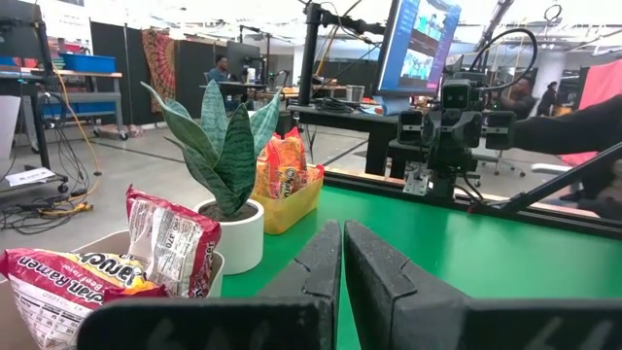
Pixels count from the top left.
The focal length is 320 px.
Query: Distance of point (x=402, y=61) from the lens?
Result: 1.076 m
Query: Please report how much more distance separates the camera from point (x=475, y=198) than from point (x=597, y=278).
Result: 0.239 m
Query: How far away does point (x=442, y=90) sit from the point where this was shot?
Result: 0.551 m
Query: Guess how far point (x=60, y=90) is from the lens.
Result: 2.729 m
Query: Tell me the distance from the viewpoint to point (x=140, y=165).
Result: 3.648 m
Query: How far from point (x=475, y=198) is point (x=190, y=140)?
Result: 0.614 m
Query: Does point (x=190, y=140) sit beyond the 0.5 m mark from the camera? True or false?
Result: false
